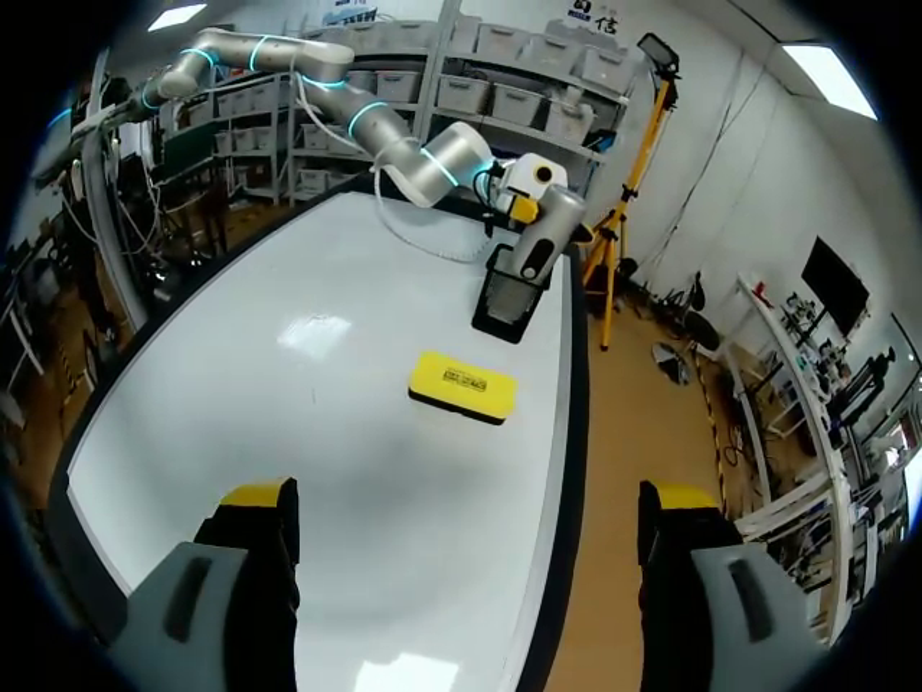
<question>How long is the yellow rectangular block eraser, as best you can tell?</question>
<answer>close to 4.3 in</answer>
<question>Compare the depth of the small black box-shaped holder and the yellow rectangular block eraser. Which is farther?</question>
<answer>It would be the small black box-shaped holder.</answer>
